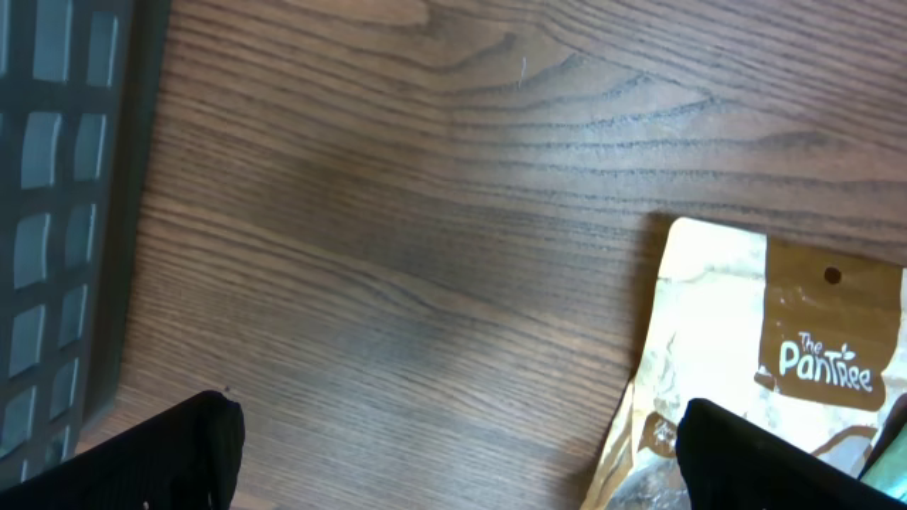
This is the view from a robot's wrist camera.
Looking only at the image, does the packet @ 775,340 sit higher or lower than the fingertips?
higher
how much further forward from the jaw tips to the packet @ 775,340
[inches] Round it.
3 inches
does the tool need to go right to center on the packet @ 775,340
yes
